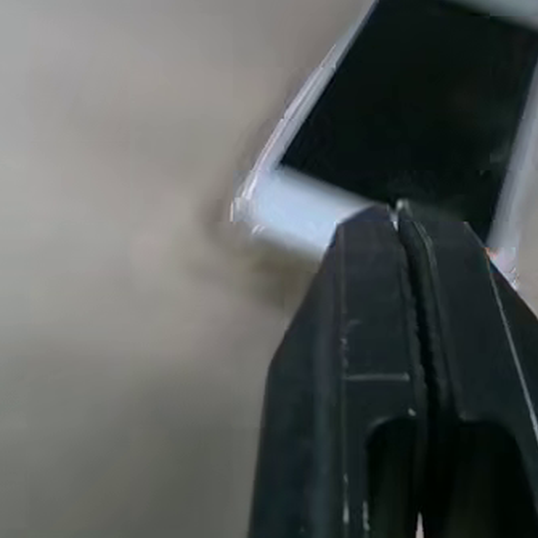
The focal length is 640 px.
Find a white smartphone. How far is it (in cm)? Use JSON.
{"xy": [484, 50], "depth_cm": 17.8}
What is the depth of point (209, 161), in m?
0.133
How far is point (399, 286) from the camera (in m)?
0.069
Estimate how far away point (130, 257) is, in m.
0.115
